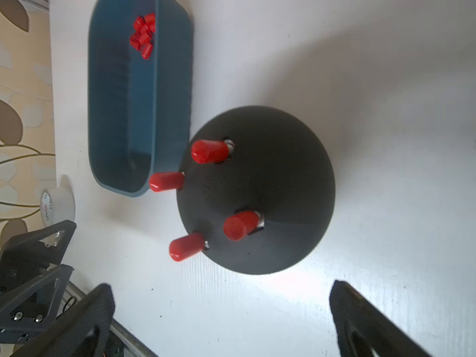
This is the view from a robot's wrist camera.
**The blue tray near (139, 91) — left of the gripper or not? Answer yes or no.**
Yes

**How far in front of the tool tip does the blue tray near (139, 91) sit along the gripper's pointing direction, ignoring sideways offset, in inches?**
12.8 in

